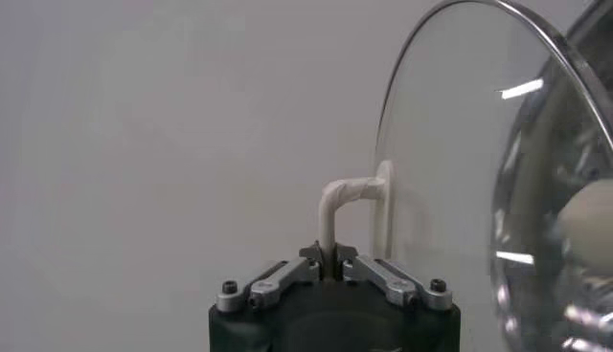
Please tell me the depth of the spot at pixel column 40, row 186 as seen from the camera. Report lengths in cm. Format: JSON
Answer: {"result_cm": 53.5}
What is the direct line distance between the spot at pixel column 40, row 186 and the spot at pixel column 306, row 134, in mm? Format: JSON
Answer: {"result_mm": 464}
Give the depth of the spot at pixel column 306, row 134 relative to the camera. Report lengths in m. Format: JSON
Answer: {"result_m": 0.529}
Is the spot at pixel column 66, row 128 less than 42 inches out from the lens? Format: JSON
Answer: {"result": true}
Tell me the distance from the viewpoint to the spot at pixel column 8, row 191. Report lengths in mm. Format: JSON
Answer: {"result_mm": 536}
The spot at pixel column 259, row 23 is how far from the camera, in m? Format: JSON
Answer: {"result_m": 0.550}
